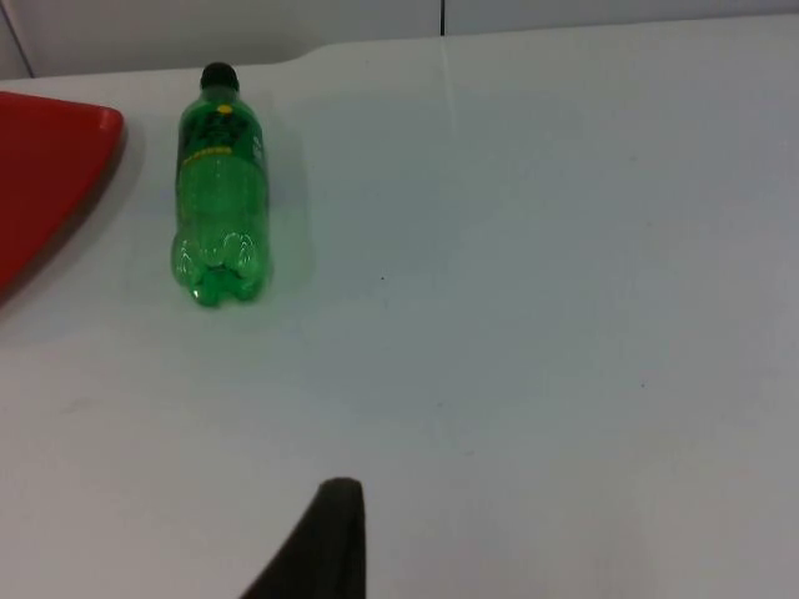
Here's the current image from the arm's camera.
The green bottle seen at column 220, row 258 is approximately 61 millimetres in width.
The range from the camera to the red tray seen at column 56, row 144 is 633 millimetres.
